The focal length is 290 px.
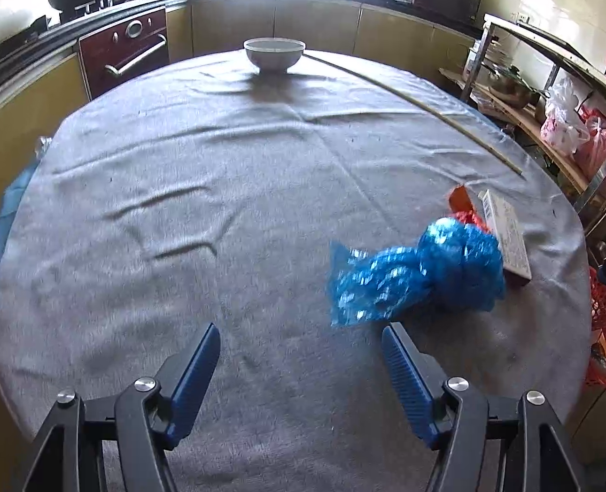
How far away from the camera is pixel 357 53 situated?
1.257 metres

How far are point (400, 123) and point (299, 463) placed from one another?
0.430 m

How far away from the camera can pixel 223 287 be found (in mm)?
199

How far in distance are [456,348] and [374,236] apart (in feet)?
0.380

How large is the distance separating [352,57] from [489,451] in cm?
78.0

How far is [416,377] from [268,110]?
0.376 meters

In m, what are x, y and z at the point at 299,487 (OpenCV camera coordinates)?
(-0.001, 0.137, 0.122)

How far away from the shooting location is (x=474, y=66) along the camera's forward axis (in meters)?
0.786

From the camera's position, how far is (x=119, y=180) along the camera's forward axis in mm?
258

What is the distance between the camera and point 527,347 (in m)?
0.186

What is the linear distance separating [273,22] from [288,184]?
136.1cm

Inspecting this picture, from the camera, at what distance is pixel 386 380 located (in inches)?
6.62

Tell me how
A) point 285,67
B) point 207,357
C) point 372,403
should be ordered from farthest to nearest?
point 285,67 → point 372,403 → point 207,357

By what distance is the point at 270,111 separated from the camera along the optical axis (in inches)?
14.38

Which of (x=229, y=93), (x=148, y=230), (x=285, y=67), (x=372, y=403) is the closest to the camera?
(x=372, y=403)

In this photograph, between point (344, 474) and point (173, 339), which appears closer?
point (344, 474)

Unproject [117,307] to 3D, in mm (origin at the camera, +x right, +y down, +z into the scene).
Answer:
(-136, 45, 176)

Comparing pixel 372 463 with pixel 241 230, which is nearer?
pixel 372 463

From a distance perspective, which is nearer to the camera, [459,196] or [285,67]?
[459,196]

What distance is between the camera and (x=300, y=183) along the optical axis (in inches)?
10.84

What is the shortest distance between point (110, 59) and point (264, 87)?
0.517 meters

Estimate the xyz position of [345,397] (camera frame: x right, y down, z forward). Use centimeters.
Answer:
(2.7, 9.3, 16.0)

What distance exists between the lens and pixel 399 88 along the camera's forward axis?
1.649 feet
